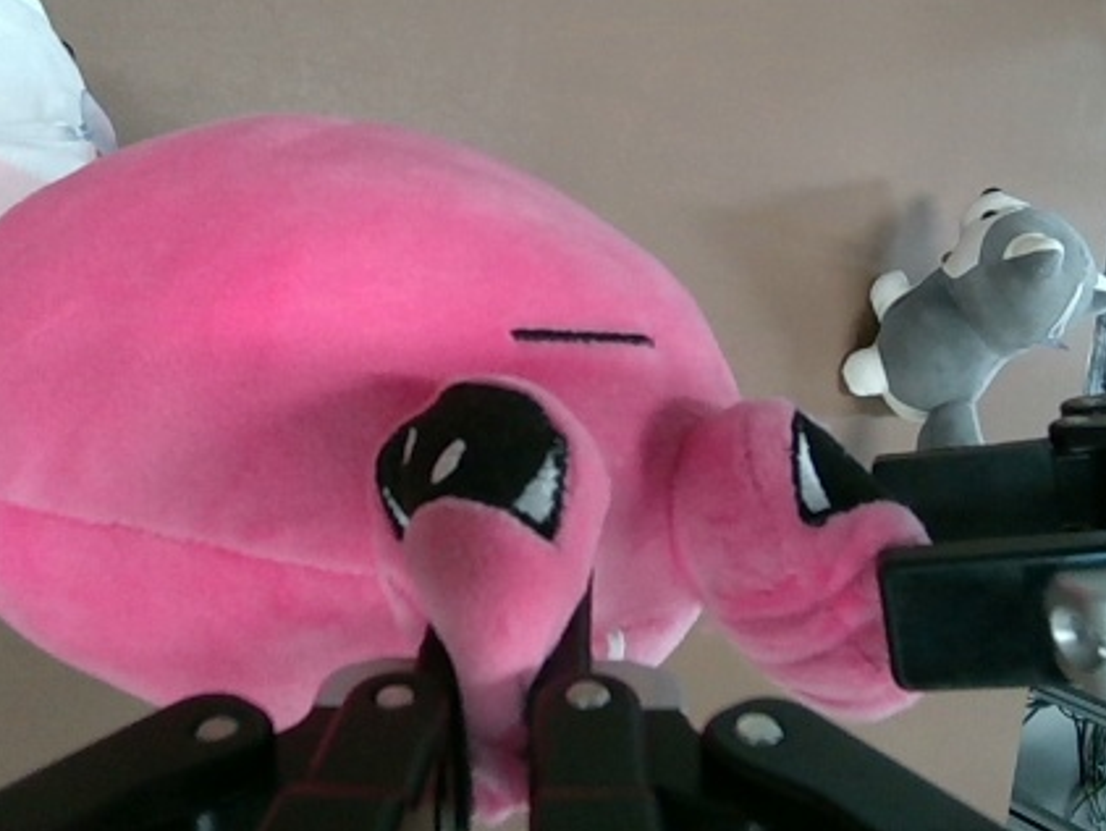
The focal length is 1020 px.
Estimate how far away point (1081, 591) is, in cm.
15.3
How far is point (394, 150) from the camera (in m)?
0.186
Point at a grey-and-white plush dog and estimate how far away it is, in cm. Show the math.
Position in the image: (1018, 279)
Edges: (886, 403), (1067, 225)
Apparent size = √((1067 − 886)² + (403 − 225)²) = 254 px
Physical size ≈ 19.2 cm
Distance = focal length × physical size / apparent size = 1020 × 19.2 / 254 = 77.1 cm
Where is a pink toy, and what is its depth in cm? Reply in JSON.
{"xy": [284, 394], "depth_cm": 16.3}
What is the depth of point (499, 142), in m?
0.617
